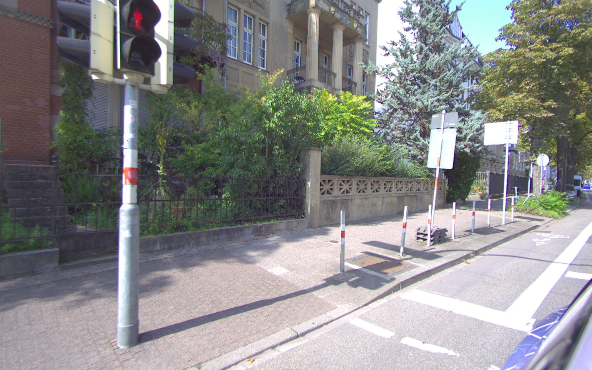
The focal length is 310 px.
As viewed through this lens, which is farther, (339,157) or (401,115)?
(401,115)

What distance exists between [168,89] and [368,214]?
8.37m

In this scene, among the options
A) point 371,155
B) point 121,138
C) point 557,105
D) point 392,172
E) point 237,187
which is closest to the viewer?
point 237,187

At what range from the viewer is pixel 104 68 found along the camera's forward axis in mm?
2503

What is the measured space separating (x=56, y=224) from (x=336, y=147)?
6.67 m

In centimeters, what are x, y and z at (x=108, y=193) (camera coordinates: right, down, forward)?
(-400, 26, 666)

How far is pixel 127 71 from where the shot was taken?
2466mm

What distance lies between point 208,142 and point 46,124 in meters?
4.73

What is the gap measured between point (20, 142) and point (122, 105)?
9.76 ft

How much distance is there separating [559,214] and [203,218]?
639 inches

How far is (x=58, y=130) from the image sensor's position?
22.6ft

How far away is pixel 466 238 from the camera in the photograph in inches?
298

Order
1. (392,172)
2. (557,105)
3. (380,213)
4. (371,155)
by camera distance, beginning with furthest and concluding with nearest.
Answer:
(557,105) → (392,172) → (380,213) → (371,155)

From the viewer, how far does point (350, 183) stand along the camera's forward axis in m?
9.41

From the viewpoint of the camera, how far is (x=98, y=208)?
560 cm

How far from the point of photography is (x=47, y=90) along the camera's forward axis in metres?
8.51

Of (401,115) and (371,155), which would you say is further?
(401,115)

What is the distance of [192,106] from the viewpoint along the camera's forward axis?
25.8 ft

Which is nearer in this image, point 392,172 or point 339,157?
point 339,157

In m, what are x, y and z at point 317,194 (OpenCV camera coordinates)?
(0.66, 0.33, 8.09)

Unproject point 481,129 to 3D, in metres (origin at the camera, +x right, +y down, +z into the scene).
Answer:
(8.33, -2.19, 13.48)

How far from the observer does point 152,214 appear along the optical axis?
5.84 m

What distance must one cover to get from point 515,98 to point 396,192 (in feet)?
28.5
